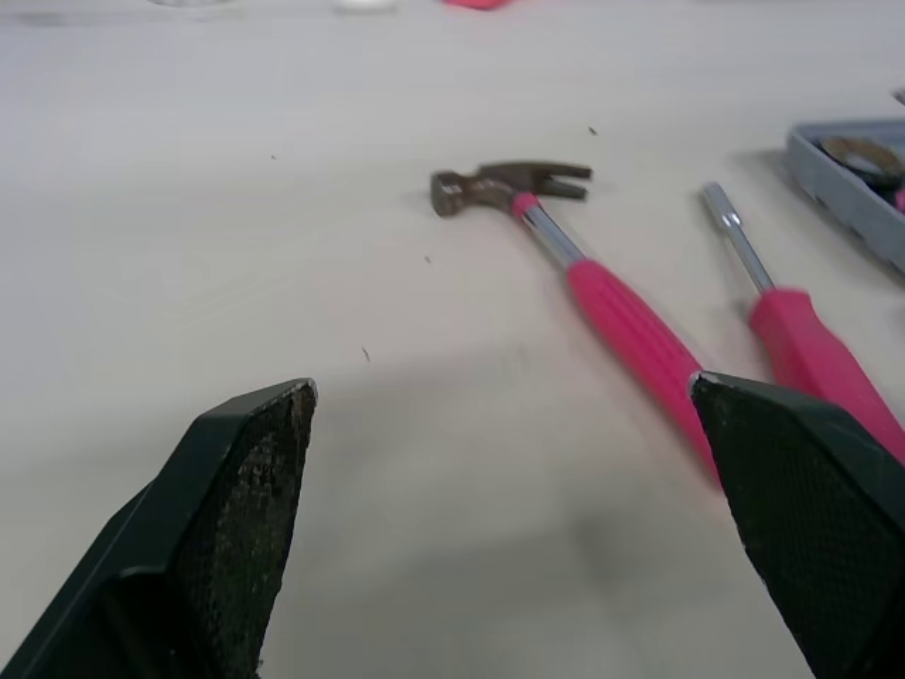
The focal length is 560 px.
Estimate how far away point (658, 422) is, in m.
0.170
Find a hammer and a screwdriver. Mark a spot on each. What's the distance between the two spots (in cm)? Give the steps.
Hammer: at (627, 324), depth ≈ 18.6 cm
Screwdriver: at (812, 361), depth ≈ 17.2 cm
Gap in the image plane ≈ 5.4 cm
Depth gap = 18.6 − 17.2 = 1.4 cm
Total distance = √(gap in the image plane² + depth gap²) = √(5.4² + 1.4²) = 5.6 cm
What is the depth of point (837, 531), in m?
0.066
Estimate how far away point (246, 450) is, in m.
0.072
